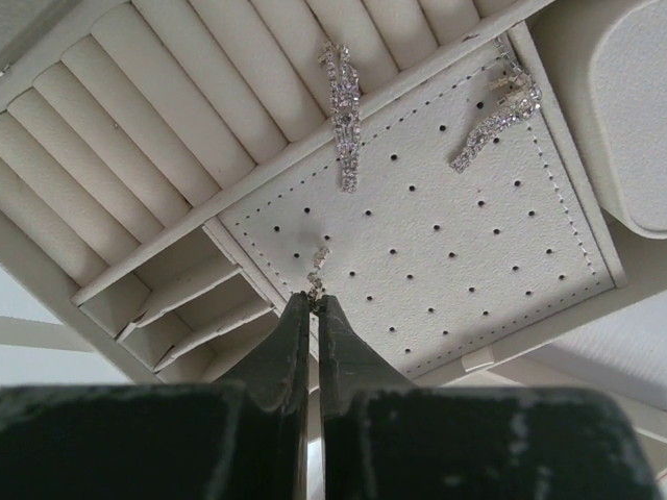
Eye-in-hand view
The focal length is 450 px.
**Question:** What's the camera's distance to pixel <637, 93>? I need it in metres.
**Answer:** 0.120

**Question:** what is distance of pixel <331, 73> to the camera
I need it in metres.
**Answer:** 0.126

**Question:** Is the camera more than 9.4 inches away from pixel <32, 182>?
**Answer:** nope

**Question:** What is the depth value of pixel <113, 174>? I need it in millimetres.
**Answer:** 148

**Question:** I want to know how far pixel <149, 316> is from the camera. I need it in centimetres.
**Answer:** 16.7

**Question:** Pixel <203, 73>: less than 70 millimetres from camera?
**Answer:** nope

